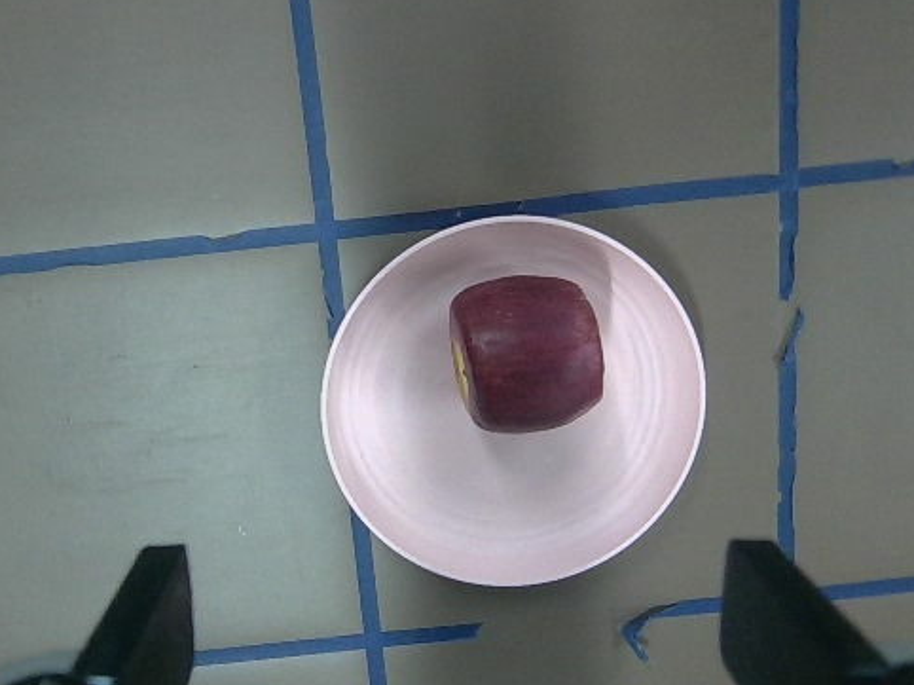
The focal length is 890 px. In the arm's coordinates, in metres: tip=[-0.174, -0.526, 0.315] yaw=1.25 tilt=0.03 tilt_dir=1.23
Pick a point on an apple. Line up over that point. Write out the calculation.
Apple: pixel (528, 353)
Spot straight below the gripper: (409, 302)
Offset right in the picture ≈ 0.052 m
Offset up in the picture ≈ -0.013 m
Picture right, in the arm's axes = (cos(yaw), sin(yaw)) = (cos(1.25), sin(1.25)) = (0.315, 0.949)
Picture up, in the arm's axes = (-sin(yaw), cos(yaw)) = (-0.949, 0.315)
Move = offset right × picture right + offset up × picture up = 0.052 × (0.315, 0.949) + (-0.013) × (-0.949, 0.315) = (0.029, 0.045) m
Goal = tip + move = (-0.174, -0.526) + (0.029, 0.045) = (-0.145, -0.481) m
Distance to move = √(0.029² + 0.045²) = 0.054 m
Lined up to begin with (within 0.02 m)? 0.054 ≥ 0.02, so no
